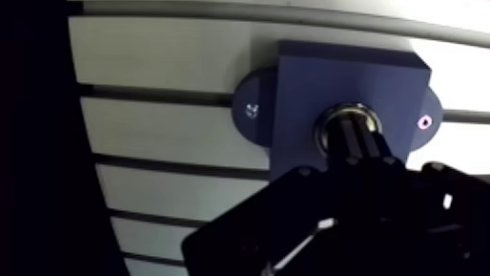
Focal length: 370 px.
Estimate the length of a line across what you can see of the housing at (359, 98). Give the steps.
Actual size: about 10.3 cm
Opposite edges: (233, 116), (431, 89)
Apparent size = sqrt((431 - 233)^2 + (116 - 89)^2) = 200 px
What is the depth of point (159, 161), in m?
0.227
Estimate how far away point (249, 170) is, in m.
0.228
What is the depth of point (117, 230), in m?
0.248
